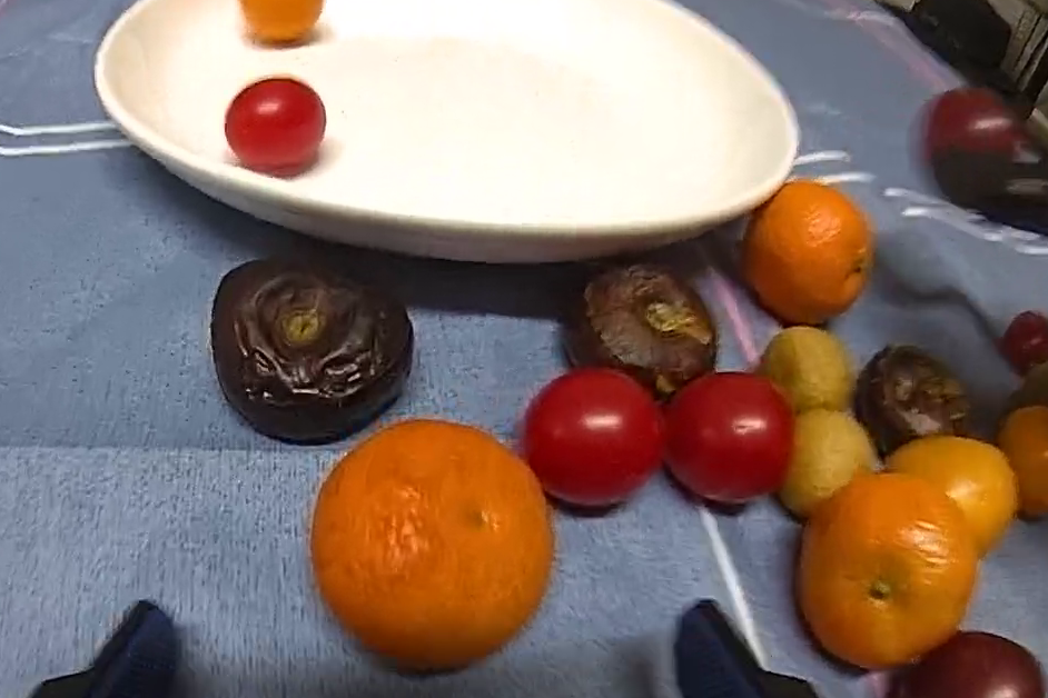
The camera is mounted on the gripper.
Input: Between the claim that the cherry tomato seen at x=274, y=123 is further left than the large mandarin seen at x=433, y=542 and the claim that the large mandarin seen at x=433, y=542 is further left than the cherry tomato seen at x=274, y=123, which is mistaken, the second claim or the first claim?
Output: the second claim
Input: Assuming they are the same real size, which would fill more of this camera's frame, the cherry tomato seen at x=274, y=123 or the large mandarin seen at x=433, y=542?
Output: the large mandarin
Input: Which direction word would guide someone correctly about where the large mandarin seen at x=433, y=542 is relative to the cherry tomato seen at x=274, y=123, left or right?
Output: right
